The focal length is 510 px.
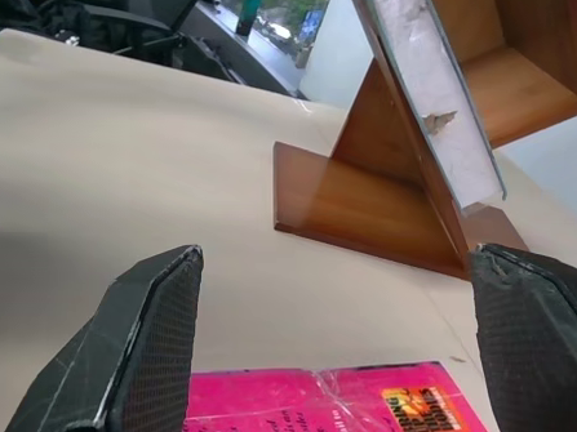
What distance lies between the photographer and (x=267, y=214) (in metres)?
0.42

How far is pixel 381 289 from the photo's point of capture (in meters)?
0.39

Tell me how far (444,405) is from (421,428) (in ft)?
0.09

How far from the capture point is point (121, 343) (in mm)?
67

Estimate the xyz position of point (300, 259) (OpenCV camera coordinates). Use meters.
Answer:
(0.009, 0.033, 0.383)

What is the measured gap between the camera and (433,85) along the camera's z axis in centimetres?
32.2

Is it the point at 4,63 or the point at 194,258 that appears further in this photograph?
the point at 4,63

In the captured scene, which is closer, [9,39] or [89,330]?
[89,330]

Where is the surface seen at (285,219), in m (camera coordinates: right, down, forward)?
(-0.002, 0.003, 0.415)

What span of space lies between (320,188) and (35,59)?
1.113 feet

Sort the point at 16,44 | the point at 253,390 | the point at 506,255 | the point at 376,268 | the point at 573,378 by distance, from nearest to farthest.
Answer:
the point at 573,378 < the point at 506,255 < the point at 253,390 < the point at 376,268 < the point at 16,44

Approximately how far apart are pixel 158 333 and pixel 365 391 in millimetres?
216

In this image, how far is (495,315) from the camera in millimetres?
90

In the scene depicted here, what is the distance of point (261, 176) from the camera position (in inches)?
18.92

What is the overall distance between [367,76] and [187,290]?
0.44m

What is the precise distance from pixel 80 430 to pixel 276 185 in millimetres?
410

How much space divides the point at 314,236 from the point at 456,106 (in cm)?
15.0

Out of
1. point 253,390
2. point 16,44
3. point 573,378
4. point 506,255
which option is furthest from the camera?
point 16,44

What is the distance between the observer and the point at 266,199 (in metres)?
0.45

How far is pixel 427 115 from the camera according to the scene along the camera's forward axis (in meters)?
0.33

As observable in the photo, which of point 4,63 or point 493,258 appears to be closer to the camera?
point 493,258

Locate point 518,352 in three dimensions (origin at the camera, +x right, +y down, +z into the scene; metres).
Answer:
(0.036, 0.021, 0.079)

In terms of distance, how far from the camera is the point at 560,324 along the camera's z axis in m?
0.07
